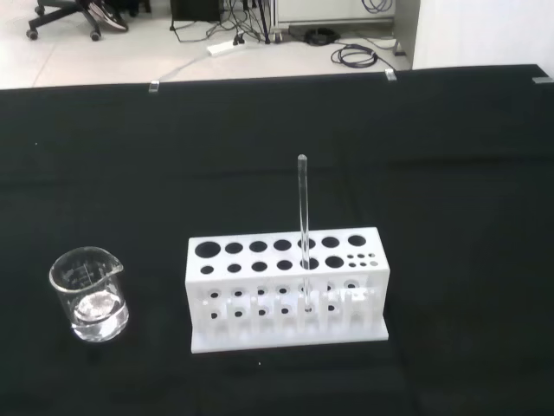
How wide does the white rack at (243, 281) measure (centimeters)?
13.0

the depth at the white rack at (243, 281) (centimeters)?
58.4

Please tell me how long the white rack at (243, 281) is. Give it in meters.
0.226

